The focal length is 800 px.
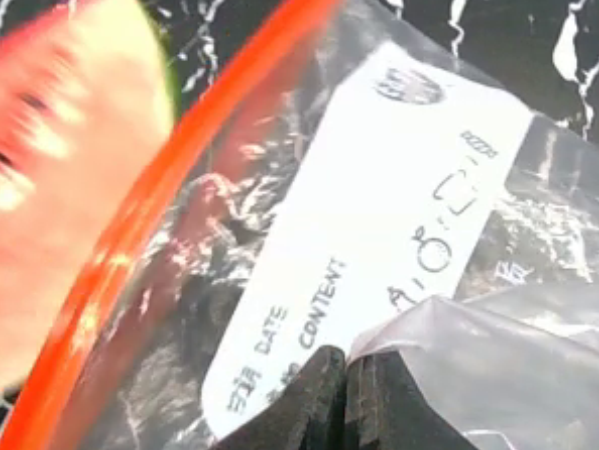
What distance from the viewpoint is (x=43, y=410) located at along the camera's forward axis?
202 mm

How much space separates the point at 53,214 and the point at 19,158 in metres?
0.017

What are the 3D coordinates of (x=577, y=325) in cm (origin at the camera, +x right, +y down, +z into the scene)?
(8.1, 2.9, 22.3)

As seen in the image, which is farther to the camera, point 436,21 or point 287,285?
point 436,21

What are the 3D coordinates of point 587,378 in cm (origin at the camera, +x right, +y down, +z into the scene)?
(8.3, 4.4, 21.9)

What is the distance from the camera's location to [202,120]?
0.225 meters

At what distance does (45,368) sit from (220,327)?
0.044 metres

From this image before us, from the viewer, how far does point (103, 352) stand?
0.210 m

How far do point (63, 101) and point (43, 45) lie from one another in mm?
15

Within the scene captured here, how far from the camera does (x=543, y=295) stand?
222 mm

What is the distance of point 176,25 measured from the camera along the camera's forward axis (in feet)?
1.049

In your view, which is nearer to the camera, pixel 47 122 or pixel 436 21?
pixel 47 122

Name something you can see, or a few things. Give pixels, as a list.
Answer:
- white label (341, 247)

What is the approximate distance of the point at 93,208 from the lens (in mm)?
225

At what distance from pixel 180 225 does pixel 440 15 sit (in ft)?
0.463

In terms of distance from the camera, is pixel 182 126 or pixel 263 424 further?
pixel 182 126

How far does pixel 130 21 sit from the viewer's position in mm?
222

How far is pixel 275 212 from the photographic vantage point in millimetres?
224
